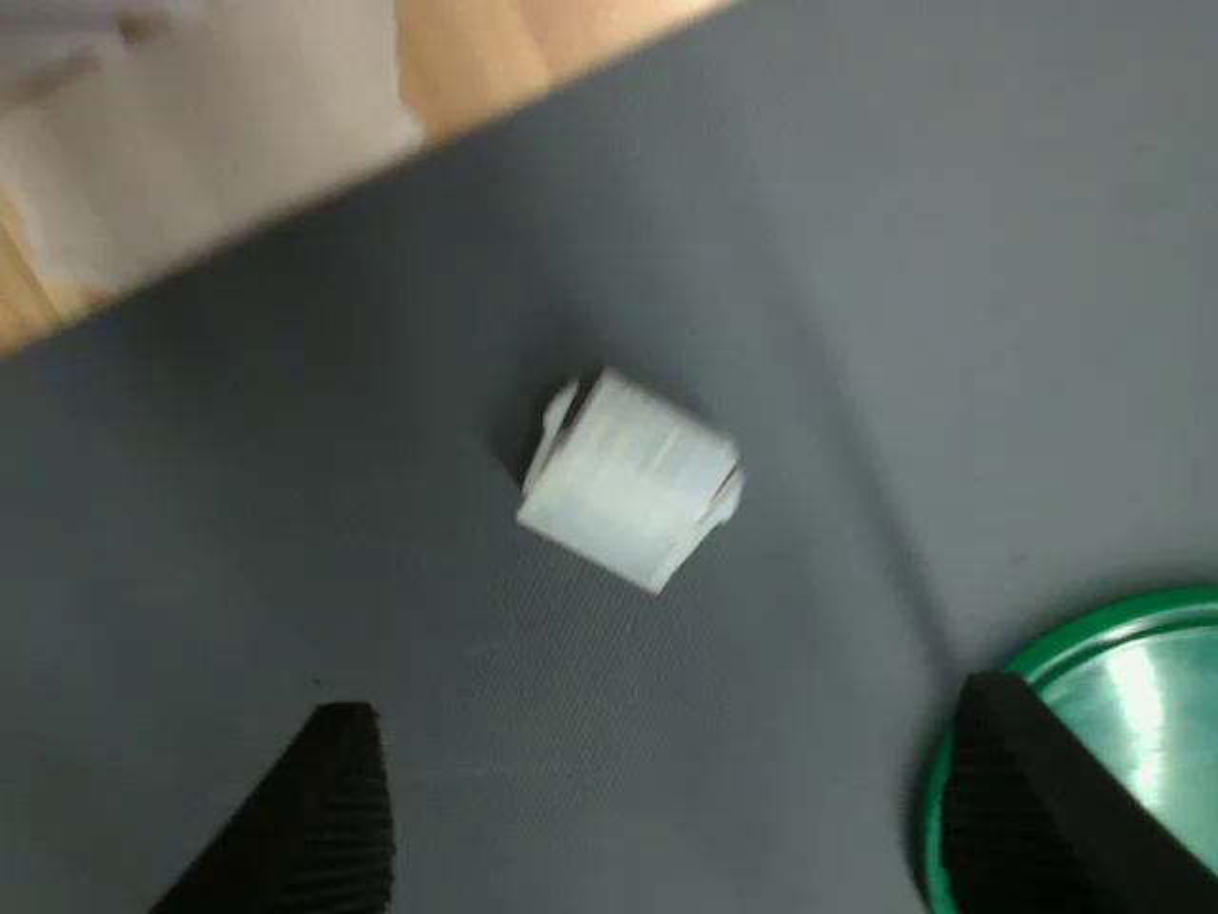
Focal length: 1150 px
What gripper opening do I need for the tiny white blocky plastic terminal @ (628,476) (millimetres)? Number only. 30
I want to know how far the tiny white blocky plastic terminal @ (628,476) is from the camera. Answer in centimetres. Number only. 16.4
